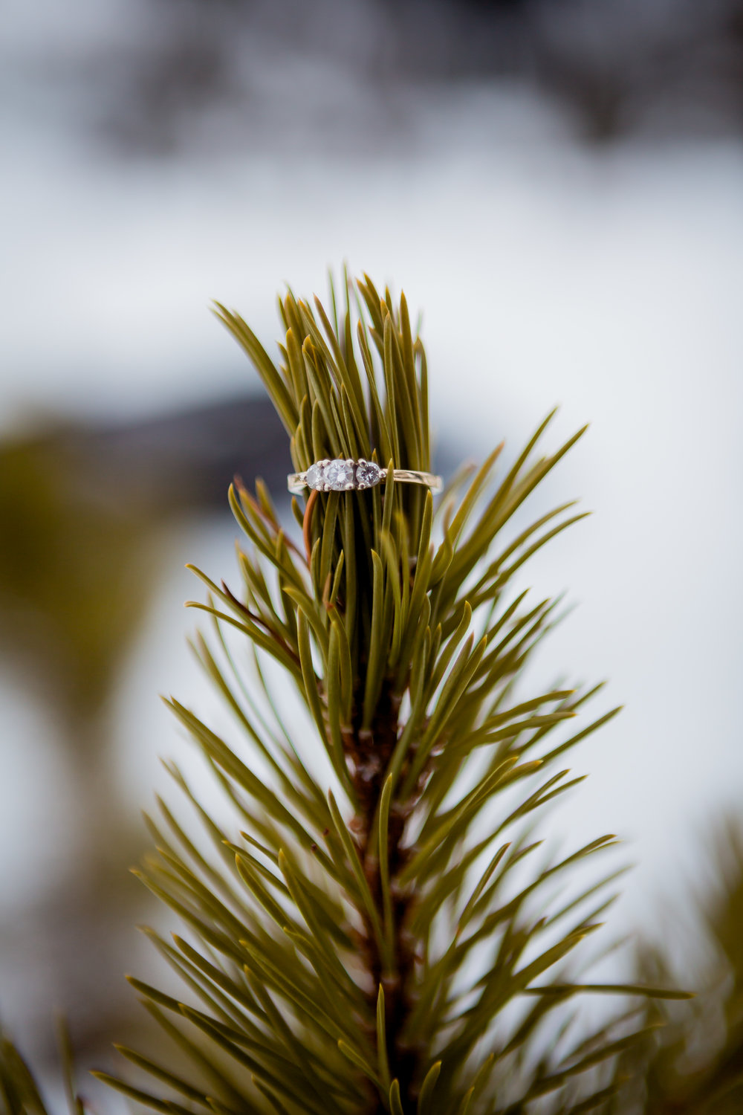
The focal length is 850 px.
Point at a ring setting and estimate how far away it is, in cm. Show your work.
Pixel: (354, 476)
Endpoints: (287, 477), (439, 476)
Size in the image = √((439 - 287)² + (477 - 476)²) = 152 px
Physical size ≈ 1.9 cm
Distance = focal length · physical size / size in the image = 850 · 1.9 / 152 = 10.6 cm
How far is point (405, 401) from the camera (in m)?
0.110
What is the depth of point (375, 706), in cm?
11.1
